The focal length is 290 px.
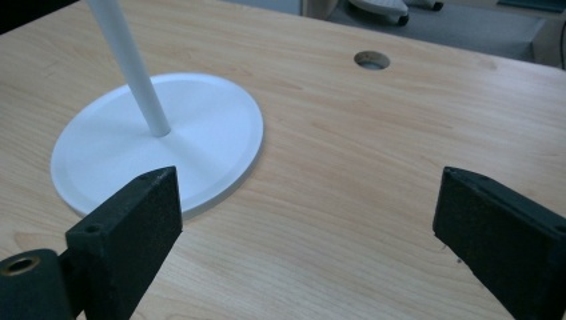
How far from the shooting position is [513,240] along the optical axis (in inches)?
2.64

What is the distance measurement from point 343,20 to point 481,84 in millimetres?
1549

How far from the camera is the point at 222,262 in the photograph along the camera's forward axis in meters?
0.221

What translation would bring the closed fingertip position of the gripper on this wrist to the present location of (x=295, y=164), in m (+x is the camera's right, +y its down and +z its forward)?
(0.004, -0.002, 0.171)

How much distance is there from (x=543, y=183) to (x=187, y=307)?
0.325 meters

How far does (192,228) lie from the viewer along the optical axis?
0.788 feet

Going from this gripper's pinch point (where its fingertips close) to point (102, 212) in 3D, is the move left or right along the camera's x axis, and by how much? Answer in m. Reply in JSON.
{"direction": "left", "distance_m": 0.052}

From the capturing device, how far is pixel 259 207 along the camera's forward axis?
0.253 meters

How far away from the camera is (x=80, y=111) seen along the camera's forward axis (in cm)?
33.6

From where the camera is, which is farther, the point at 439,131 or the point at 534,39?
the point at 534,39

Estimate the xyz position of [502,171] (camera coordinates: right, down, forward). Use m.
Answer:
(0.211, 0.011, 0.276)

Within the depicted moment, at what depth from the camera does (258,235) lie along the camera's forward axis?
0.236m

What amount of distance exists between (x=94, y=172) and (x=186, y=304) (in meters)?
0.153

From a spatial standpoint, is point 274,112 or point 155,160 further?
point 274,112

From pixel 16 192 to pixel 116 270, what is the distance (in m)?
0.289

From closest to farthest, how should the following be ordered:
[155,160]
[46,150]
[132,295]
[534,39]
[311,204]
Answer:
[132,295] → [311,204] → [155,160] → [46,150] → [534,39]

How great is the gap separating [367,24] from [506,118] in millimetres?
1572

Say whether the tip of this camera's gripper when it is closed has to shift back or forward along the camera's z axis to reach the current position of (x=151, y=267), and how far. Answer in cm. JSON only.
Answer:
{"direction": "back", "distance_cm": 3.5}

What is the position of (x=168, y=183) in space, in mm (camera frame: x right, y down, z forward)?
(-34, 7, 86)

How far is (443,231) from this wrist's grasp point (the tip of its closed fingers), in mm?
50

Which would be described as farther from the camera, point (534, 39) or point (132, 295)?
point (534, 39)

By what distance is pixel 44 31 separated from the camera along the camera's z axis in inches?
18.27

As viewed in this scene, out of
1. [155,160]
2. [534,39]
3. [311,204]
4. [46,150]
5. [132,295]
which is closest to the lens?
[132,295]

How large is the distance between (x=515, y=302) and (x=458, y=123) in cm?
29.7

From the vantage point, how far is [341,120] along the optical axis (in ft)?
1.059

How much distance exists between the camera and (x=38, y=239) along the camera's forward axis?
0.766ft

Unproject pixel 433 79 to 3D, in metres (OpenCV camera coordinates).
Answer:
(0.194, -0.104, 0.372)
